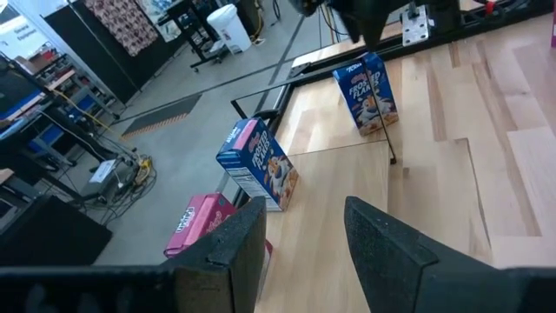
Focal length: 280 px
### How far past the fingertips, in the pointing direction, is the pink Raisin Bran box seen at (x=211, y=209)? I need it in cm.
15.8 cm

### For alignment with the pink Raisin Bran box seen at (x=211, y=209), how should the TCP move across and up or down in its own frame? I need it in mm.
82 mm left, then 92 mm down

